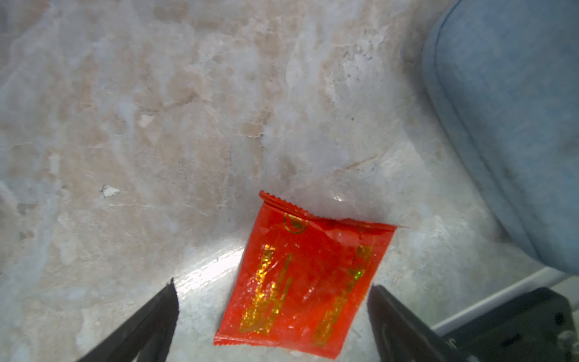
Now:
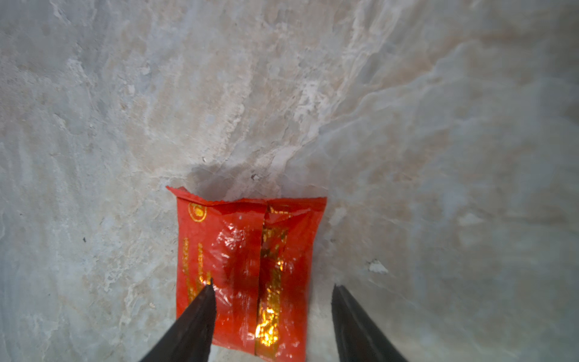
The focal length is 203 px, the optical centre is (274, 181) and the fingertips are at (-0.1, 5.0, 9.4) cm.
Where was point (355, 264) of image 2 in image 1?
[92, 198]
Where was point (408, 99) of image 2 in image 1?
[48, 36]
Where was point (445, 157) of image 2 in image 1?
[103, 77]
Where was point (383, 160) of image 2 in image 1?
[60, 97]
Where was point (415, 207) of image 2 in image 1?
[106, 127]
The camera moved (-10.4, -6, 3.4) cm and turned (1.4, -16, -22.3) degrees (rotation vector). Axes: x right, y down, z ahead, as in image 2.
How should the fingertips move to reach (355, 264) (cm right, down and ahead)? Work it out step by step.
Match in image 1: (92, 198)
Lens distortion: small
With the camera's turn undone = (92, 198) rotated by (-1.4, 16, 22.3) degrees = (179, 151)
Parallax in x = 179 - 355 = -176 px
Pixels from centre = 179 - 274 = -95 px
Depth = (focal length * move right - pixels from centre * move ahead) / parallax = (203 * (-10.4) - (-95) * 3.4) / (-176) = (-2111.2 - (-323)) / (-176) = -1788.2 / (-176) = 10.2 cm
Right of the camera: about 4.1 cm
Down from the camera: about 3.9 cm
From the fingertips = (right, down, depth) - fingertips = (4.1, 3.9, 10.2) - (-0.1, 5.0, 9.4) = (4.2, -1.1, 0.8) cm
Between the fingers? maybe
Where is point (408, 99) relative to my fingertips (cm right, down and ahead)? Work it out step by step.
Match in image 1: (48, 36)
Lens distortion: small
With the camera's turn undone = (48, 36) rotated by (-1.4, 16, 22.3) degrees = (200, 18)
Parallax in x = 200 - 408 = -208 px
Pixels from centre = 200 - 274 = -74 px
Depth = (focal length * move right - pixels from centre * move ahead) / parallax = (203 * (-10.4) - (-74) * 3.4) / (-208) = (-2111.2 - (-251.6)) / (-208) = -1859.6 / (-208) = 8.9 cm
Right of the camera: about 5.9 cm
Down from the camera: about -3.4 cm
From the fingertips = (right, down, depth) - fingertips = (5.9, -3.4, 8.9) - (-0.1, 5.0, 9.4) = (6.0, -8.4, -0.5) cm
Between the fingers? no
